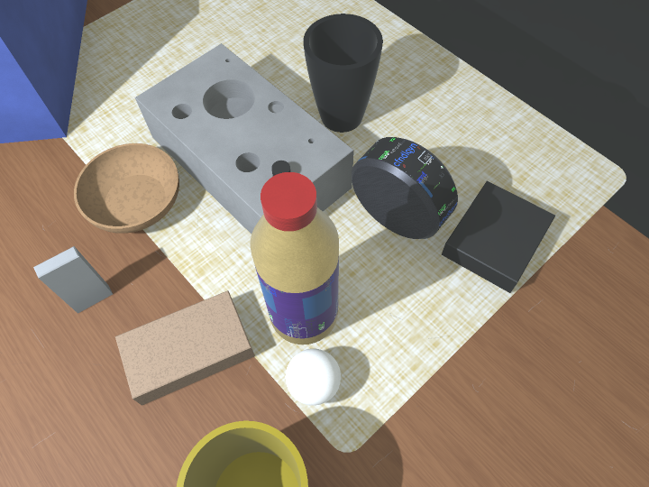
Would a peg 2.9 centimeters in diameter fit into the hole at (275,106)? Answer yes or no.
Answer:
no
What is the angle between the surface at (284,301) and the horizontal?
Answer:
90°
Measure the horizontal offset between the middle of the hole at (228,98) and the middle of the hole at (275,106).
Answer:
4.3 centimeters
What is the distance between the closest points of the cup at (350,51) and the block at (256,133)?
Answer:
2.3 centimeters
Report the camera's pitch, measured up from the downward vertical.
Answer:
29°
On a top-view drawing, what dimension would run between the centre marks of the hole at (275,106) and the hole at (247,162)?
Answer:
6.2 centimeters
